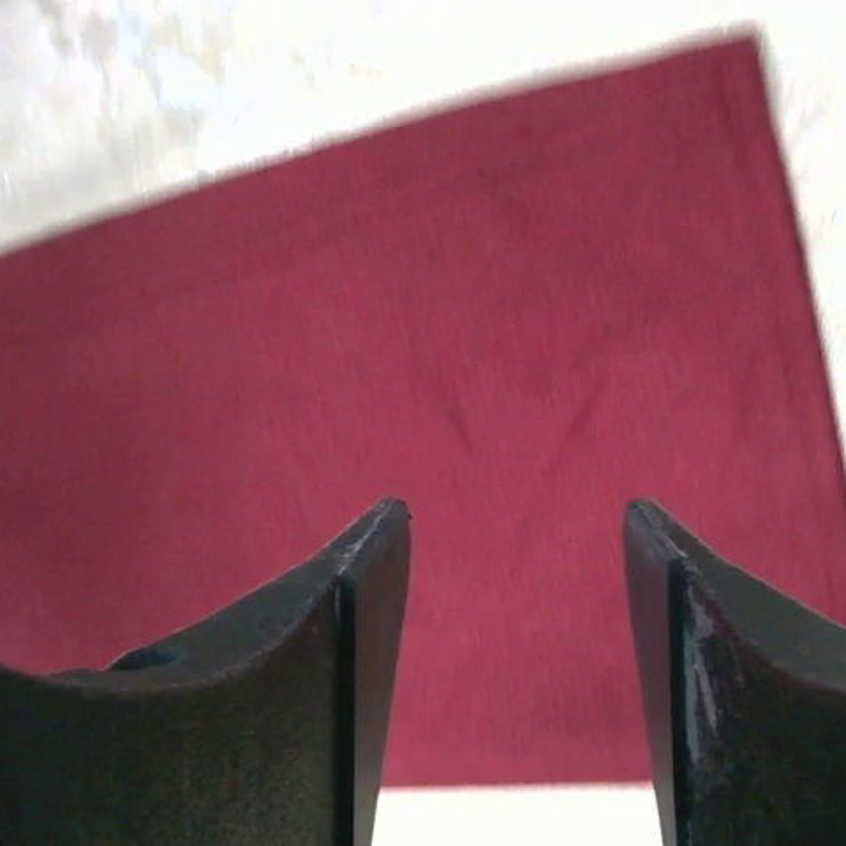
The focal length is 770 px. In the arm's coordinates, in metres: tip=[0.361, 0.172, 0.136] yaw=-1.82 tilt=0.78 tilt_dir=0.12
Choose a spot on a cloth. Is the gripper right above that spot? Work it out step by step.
Cloth: pixel (469, 316)
Spot straight below the gripper: (638, 420)
Gap right in the image ≈ -0.062 m
Gap up in the image ≈ 0.035 m
Image right, in the arm's axes = (cos(yaw), sin(yaw)) = (cos(-1.82), sin(-1.82)) = (-0.247, -0.969)
Image up, in the arm's axes = (-sin(yaw), cos(yaw)) = (0.969, -0.247)
Move = gap right * image right + gap up * image up = -0.062 * (-0.247, -0.969) + 0.035 * (0.969, -0.247) = (0.049, 0.051) m
Goal = tip + move = (0.361, 0.172) + (0.049, 0.051) = (0.410, 0.223) m
Length of the move = sqrt(0.049^2 + 0.051^2) = 0.071 m
Lined up (within 0.02 m)? 0.071 >= 0.02, so no
